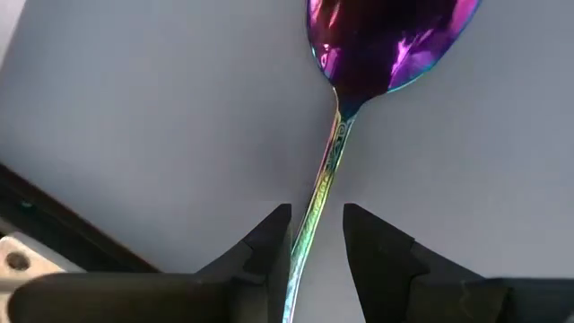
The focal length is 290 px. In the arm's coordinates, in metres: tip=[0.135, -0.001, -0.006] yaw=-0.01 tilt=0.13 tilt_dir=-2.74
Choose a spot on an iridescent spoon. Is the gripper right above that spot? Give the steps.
Iridescent spoon: at (379, 39)
Going straight down, the gripper lands at: (317, 198)
Offset right in the image ~ 0.018 m
Offset up in the image ~ 0.060 m
Image right, in the arm's axes = (cos(yaw), sin(yaw)) = (cos(-0.01), sin(-0.01)) = (1.000, -0.010)
Image up, in the arm's axes = (-sin(yaw), cos(yaw)) = (0.010, 1.000)
Move = offset right * image right + offset up * image up = 0.018 * (1.000, -0.010) + 0.060 * (0.010, 1.000) = (0.019, 0.060) m
New position = tip + move = (0.135, -0.001) + (0.019, 0.060) = (0.154, 0.059) m
Distance to move = sqrt(0.019**2 + 0.060**2) = 0.063 m
Lined up (within 0.02 m)? 0.063 >= 0.02, so no
